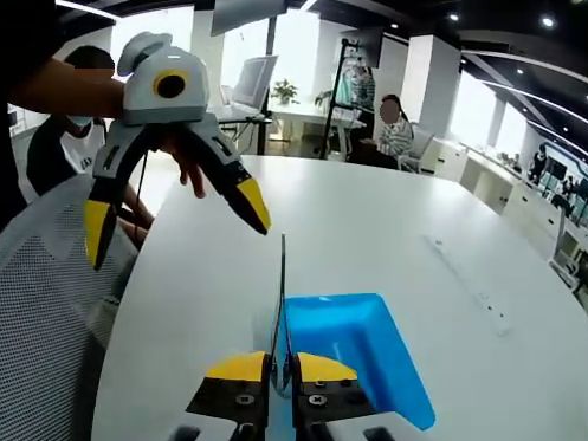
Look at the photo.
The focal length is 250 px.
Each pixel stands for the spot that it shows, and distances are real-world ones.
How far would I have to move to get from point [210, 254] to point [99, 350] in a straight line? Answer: 22.0 centimetres
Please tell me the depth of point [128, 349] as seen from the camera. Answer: 20.5 centimetres
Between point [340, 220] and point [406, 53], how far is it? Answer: 479.0 centimetres
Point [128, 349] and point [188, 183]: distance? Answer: 44.7 centimetres
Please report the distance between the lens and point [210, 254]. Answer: 36.9 centimetres
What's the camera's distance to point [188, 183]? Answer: 57.9 centimetres
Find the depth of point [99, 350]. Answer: 20.7 centimetres
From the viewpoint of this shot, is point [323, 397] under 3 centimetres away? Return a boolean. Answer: False
